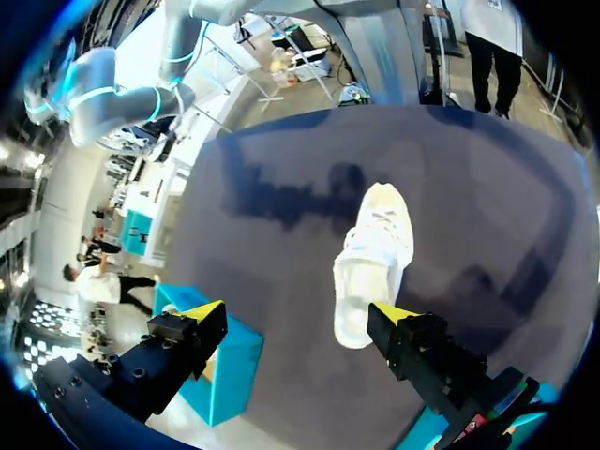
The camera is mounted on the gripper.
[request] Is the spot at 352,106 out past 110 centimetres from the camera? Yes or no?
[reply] No.
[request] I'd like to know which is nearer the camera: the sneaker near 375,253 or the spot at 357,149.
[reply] The sneaker near 375,253.
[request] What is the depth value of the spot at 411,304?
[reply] Approx. 29.6 centimetres.
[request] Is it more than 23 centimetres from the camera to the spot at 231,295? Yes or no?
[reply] Yes.
